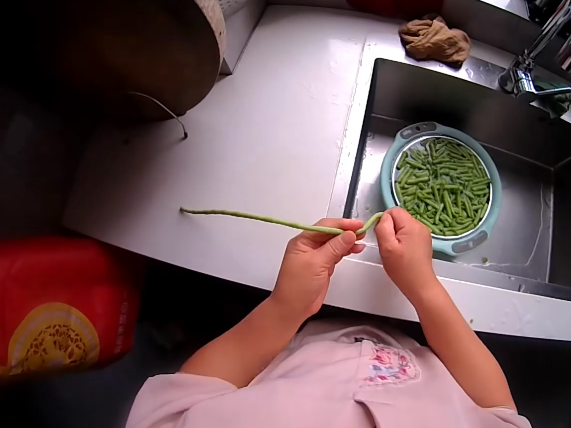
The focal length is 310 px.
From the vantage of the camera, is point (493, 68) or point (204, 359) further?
point (493, 68)

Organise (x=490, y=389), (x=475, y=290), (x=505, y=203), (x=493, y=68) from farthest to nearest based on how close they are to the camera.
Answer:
(x=505, y=203)
(x=493, y=68)
(x=475, y=290)
(x=490, y=389)

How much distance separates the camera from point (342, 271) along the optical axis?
43.2 centimetres

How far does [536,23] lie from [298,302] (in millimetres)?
685

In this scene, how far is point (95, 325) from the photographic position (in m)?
0.48

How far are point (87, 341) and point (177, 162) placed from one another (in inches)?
14.69

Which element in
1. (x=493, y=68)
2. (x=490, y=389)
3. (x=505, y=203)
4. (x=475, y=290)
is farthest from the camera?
(x=505, y=203)

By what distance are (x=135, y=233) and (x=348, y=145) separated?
15.53 inches

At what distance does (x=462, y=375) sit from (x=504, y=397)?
2.93 inches

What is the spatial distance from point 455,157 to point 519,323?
0.35m

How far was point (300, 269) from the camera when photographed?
31.6 cm

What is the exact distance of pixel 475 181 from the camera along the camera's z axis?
21.20 inches

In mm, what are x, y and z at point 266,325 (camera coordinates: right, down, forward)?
(-23, 122, 320)

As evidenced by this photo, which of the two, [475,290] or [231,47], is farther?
[231,47]

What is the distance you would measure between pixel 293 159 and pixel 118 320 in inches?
18.56

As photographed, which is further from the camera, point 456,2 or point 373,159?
point 373,159

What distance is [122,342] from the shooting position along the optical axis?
1.820 ft

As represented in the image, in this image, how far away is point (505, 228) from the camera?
591 millimetres

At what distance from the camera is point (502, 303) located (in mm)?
370

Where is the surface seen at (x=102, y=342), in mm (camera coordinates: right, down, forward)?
(-379, 245, 496)

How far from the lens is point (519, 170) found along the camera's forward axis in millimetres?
609

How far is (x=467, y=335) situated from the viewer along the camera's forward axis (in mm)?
289

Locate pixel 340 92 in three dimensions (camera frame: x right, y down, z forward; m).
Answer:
(0.090, -0.210, 0.492)
